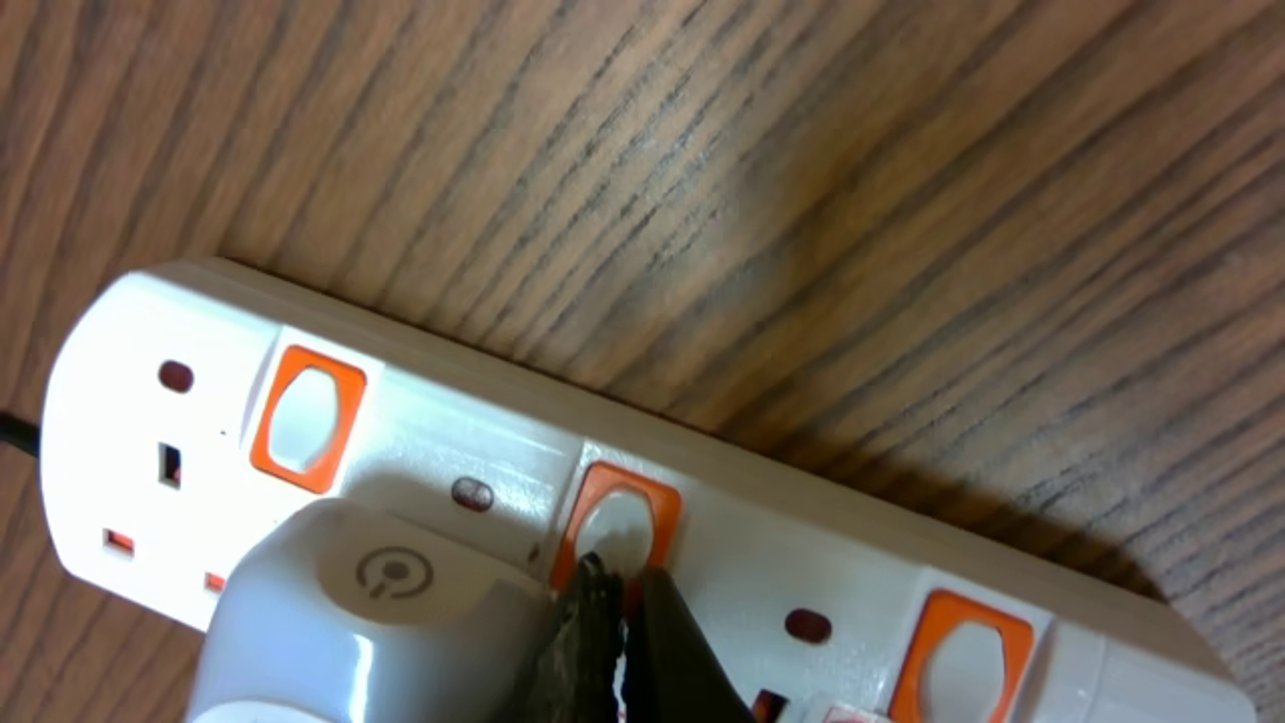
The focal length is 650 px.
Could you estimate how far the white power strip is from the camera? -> ~4.2 in
